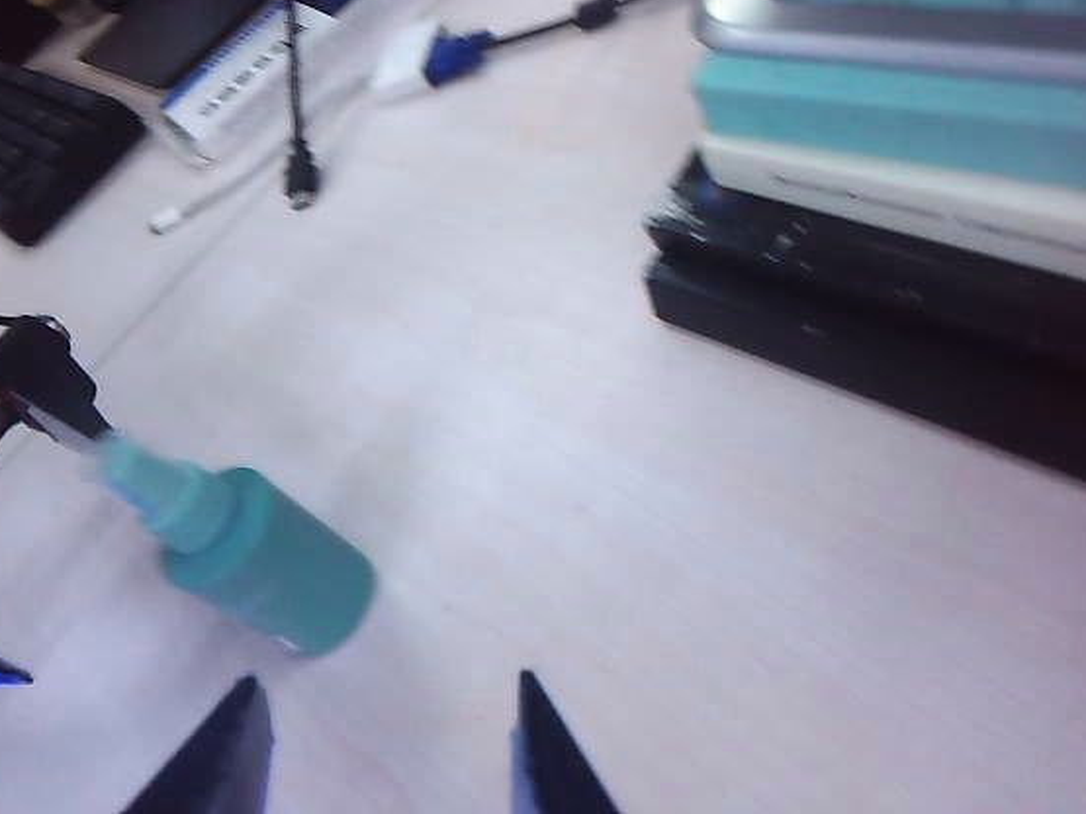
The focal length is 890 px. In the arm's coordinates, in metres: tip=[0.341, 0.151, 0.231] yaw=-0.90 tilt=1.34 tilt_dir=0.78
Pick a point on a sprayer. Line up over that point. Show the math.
Sprayer: at (255, 562)
Where the gripper would land: below the image
Offset right in the image ≈ -0.132 m
Offset up in the image ≈ 0.110 m
Image right, in the arm's axes = (cos(yaw), sin(yaw)) = (cos(-0.90), sin(-0.90)) = (0.622, -0.783)
Image up, in the arm's axes = (-sin(yaw), cos(yaw)) = (0.783, 0.622)
Move = offset right * image right + offset up * image up = -0.132 * (0.622, -0.783) + 0.110 * (0.783, 0.622) = (0.004, 0.172) m
New position = tip + move = (0.341, 0.151) + (0.004, 0.172) = (0.345, 0.323) m
Distance to move = sqrt(0.004^2 + 0.172^2) = 0.172 m
Lined up already (within 0.02 m)? 0.172 >= 0.02, so no
